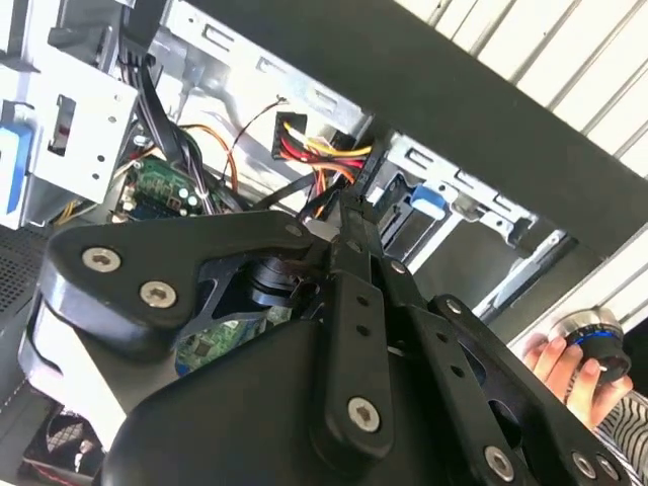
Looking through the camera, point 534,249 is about 19.1 cm away.
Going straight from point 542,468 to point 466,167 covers 11.7 cm.
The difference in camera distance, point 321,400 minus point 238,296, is -4.3 cm.
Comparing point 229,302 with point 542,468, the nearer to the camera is point 542,468.
